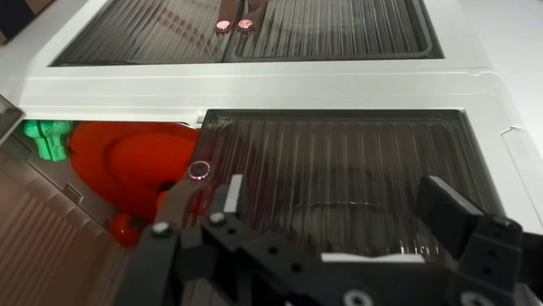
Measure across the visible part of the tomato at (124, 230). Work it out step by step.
Real span ≈ 4.9 cm
Endpoints: (119, 242), (132, 216)
Span in the image = √((132 − 119)² + (242 − 216)²) = 29 px
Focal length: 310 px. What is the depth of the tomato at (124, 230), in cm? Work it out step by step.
Depth = focal length × real span ÷ span in the image = 310 × 4.9 ÷ 29 = 52.4 cm
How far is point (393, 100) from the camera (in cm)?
24.7
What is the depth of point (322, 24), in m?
0.33
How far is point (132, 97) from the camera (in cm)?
29.4
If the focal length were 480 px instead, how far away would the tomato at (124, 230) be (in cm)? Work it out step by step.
Depth = focal length × real span ÷ span in the image = 480 × 4.9 ÷ 29 = 81.1 cm
